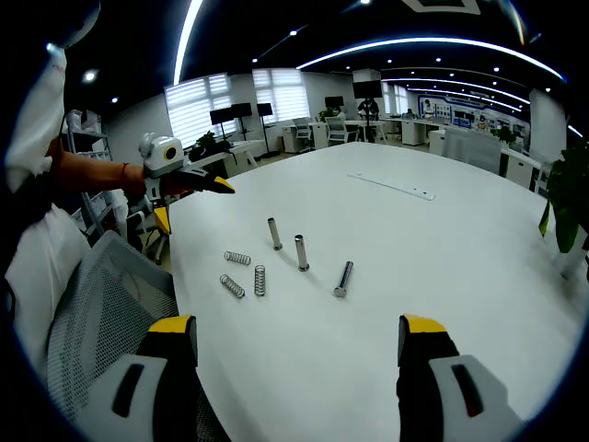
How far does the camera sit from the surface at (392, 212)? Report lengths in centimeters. 39.4
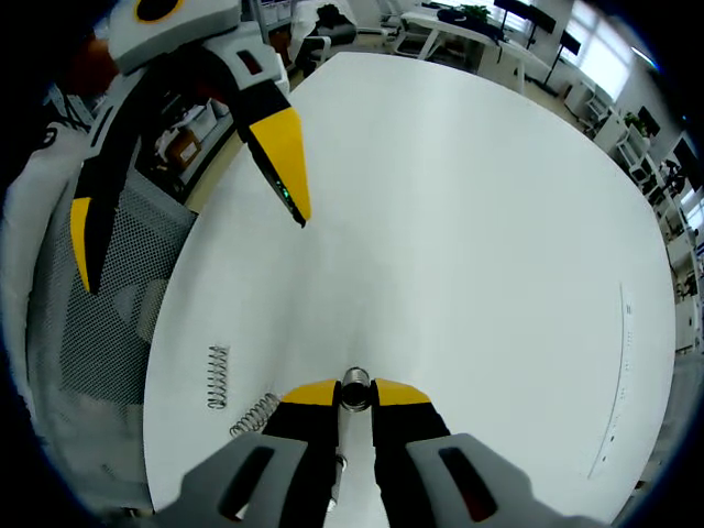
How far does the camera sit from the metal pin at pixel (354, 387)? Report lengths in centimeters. 10.3
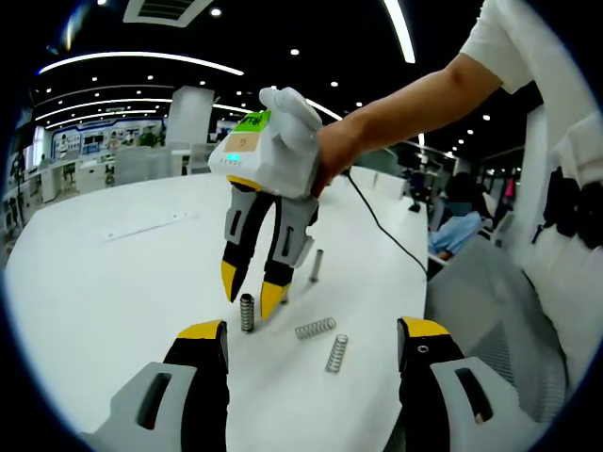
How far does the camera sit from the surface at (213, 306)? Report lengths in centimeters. 24.0
